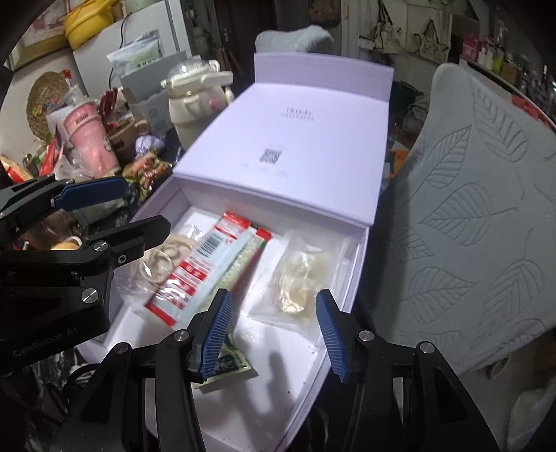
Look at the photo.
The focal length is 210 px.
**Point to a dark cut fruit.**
Not in the image.

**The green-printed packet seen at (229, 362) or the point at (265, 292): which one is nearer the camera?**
The green-printed packet seen at (229, 362).

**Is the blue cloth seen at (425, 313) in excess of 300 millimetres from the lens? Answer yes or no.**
Not in view.

